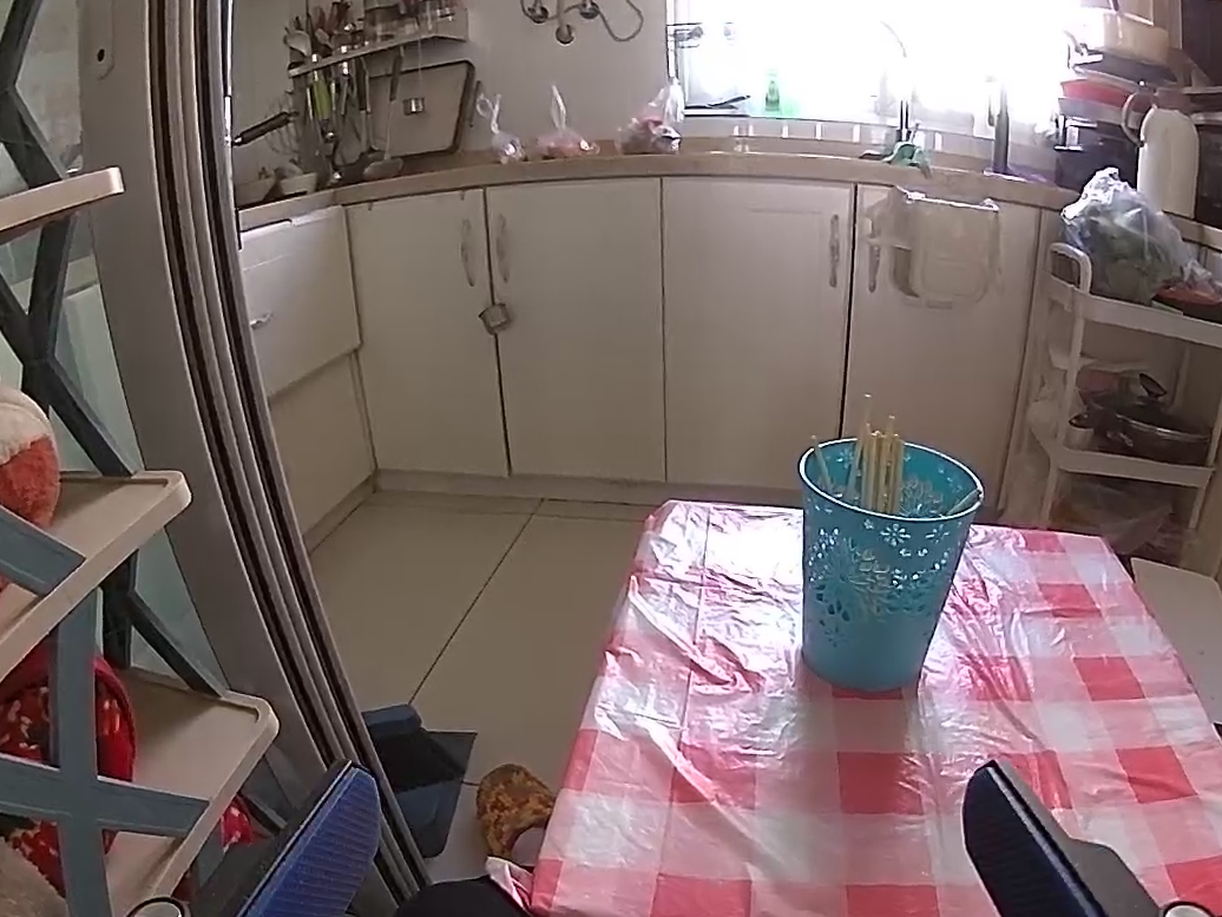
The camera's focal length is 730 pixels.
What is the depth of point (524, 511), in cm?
164.7
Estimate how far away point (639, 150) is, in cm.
145.3
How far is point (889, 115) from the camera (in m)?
1.542
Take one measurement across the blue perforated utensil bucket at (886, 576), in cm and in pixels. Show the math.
Physical size ≈ 10.8 cm
Edge pixels: (803, 566), (957, 566)
Apparent size = 957 - 803 = 154 px
